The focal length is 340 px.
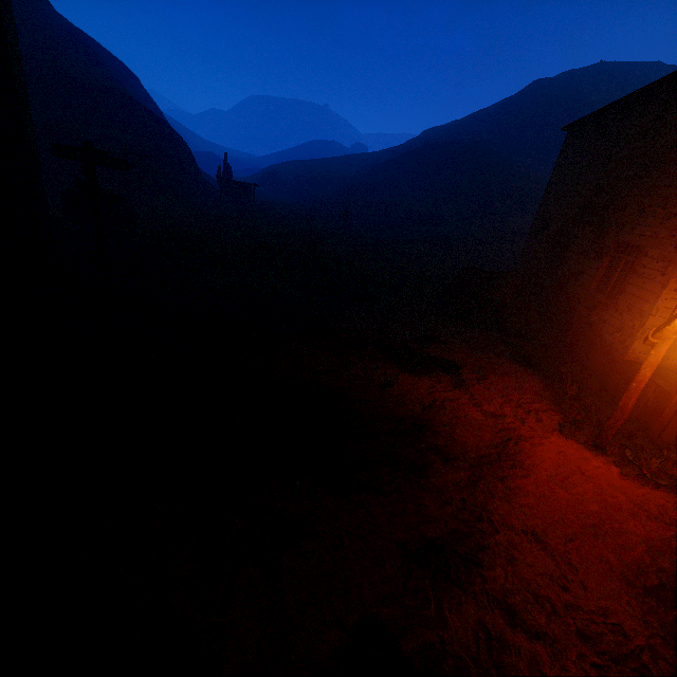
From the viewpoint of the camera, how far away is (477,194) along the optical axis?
111ft

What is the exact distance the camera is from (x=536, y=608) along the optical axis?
3395mm

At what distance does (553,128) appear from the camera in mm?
41844

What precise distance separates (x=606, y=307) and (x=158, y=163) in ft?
95.3

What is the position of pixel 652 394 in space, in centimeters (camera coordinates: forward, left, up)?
(666, -617, -109)

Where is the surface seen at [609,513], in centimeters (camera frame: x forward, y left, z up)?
(471, -378, -244)

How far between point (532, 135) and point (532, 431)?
50.0 meters

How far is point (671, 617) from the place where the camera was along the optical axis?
354 centimetres

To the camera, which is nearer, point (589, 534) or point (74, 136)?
point (589, 534)

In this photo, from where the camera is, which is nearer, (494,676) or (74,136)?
(494,676)

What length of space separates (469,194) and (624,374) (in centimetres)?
3161

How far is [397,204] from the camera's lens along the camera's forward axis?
1459 inches

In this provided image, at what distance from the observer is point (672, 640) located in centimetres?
334

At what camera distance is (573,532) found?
433 cm

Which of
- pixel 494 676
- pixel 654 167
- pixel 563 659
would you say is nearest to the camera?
pixel 494 676

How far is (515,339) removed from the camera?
35.2 ft

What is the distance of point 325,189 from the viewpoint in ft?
154

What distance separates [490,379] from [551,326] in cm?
567

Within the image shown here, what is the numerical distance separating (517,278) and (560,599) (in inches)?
380

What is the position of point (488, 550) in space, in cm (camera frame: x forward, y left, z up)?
(388, -171, -243)

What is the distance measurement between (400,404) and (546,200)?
13.7 m

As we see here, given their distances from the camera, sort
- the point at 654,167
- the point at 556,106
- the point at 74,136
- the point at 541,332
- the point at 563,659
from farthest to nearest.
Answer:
the point at 556,106 → the point at 74,136 → the point at 541,332 → the point at 654,167 → the point at 563,659

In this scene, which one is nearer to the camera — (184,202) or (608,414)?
(608,414)
